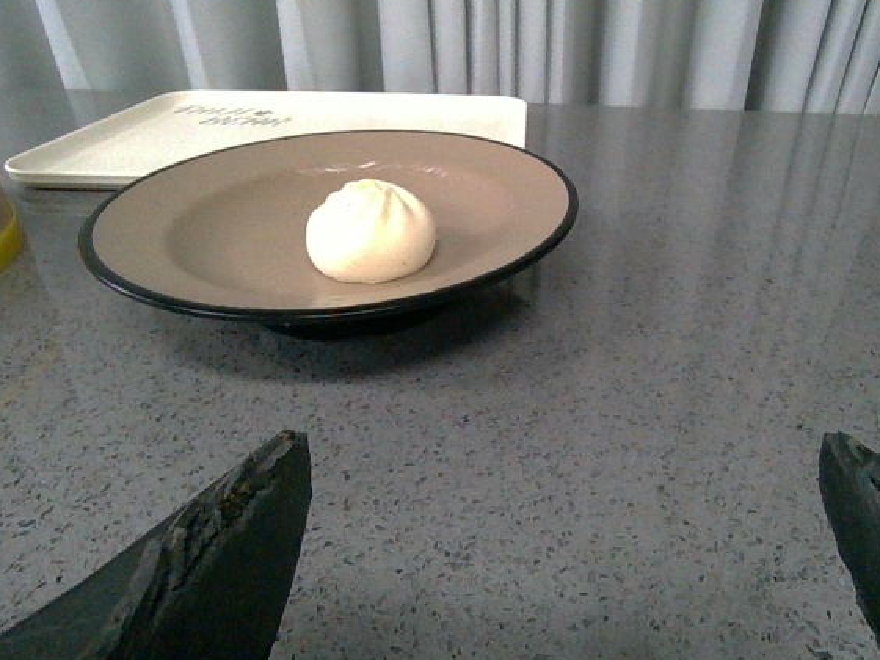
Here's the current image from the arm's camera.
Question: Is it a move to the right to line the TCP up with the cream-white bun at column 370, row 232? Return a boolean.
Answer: false

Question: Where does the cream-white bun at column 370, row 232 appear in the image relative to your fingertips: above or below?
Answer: The cream-white bun at column 370, row 232 appears above the fingertips in the image.

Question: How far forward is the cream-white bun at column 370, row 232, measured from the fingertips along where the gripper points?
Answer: The cream-white bun at column 370, row 232 is 6.9 in ahead.

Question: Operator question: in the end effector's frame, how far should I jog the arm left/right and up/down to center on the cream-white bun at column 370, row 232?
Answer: Go 2.6 in to the left and 1.5 in down.

